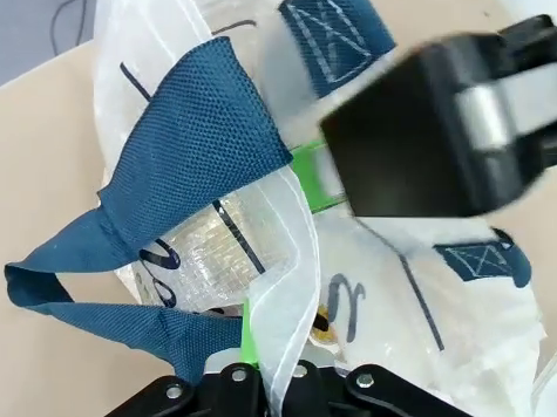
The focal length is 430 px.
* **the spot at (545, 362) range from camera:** 459 mm
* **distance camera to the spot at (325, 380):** 109 mm
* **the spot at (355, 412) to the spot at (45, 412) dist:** 307 mm
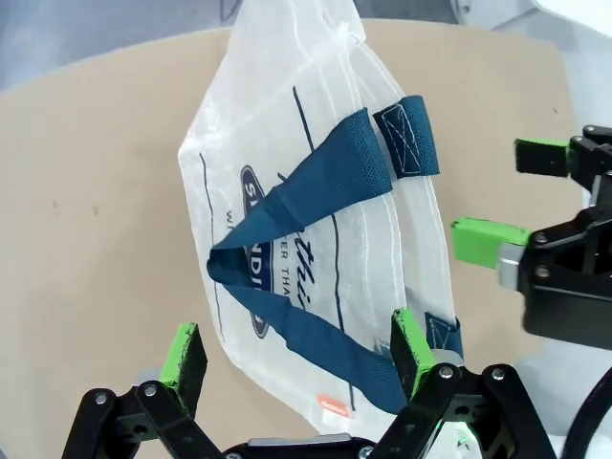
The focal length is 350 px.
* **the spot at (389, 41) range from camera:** 409 mm
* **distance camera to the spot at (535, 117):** 479 mm
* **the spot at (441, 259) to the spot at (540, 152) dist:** 95 mm
